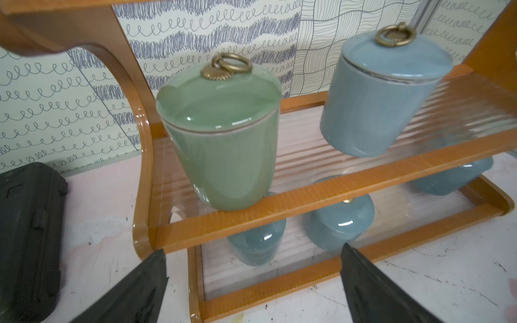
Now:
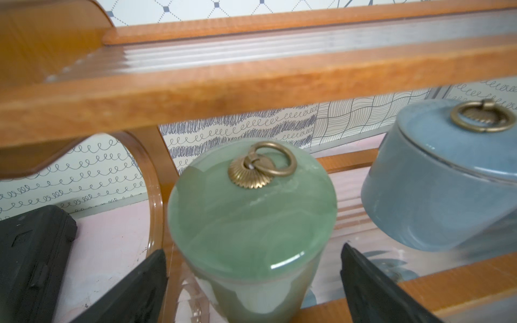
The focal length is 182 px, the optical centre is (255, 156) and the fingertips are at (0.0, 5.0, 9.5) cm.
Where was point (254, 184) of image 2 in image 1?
[219, 77]
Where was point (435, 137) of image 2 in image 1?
[364, 56]
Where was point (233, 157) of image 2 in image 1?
[204, 64]
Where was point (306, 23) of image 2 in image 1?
out of view
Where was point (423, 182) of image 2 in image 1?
[357, 96]
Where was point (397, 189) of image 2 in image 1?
[342, 108]
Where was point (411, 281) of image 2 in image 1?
[348, 174]
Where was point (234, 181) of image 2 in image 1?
[205, 77]
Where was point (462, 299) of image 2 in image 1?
[380, 180]
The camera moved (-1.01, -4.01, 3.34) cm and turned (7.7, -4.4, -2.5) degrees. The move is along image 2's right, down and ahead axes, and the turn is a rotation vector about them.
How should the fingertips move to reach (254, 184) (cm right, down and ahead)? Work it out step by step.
Same point in image 1: (219, 77)
Lens distortion: small, but non-square pixels can throw off triangulation
Depth ≈ 7.8 cm
Right of the camera = (x - centre x) * depth / focal length = (254 - 255) * 7.8 / 182 = 0.0 cm
Down from the camera = (y - centre y) * depth / focal length = (184 - 156) * 7.8 / 182 = 1.2 cm
Offset = (right, down, depth) - fingertips = (0.0, 1.2, 7.8) - (0.0, 5.0, 9.5) = (0.0, -3.8, -1.7) cm
Would closing now pinch that exact spot? no
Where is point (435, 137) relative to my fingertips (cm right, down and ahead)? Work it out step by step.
Same point in image 1: (364, 56)
Lens distortion: small
Corrected for the turn = (364, 56) rotated by (-7.7, 4.4, 2.5) degrees = (380, 87)
Shift in x = 380 - 435 = -55 px
Pixels from centre = 380 - 255 = 125 px
Depth = (focal length * move right - pixels from centre * move ahead) / shift = (182 * (-1.01) - 125 * 3.34) / (-55) = (-183.82 - 417.5) / (-55) = -601.32 / (-55) = 10.9 cm
Right of the camera = (x - centre x) * depth / focal length = (435 - 255) * 10.9 / 182 = 10.8 cm
Down from the camera = (y - centre y) * depth / focal length = (137 - 156) * 10.9 / 182 = -1.1 cm
Offset = (right, down, depth) - fingertips = (10.8, -1.1, 10.9) - (0.0, 5.0, 9.5) = (10.8, -6.1, 1.4) cm
Would closing now pinch that exact spot? no
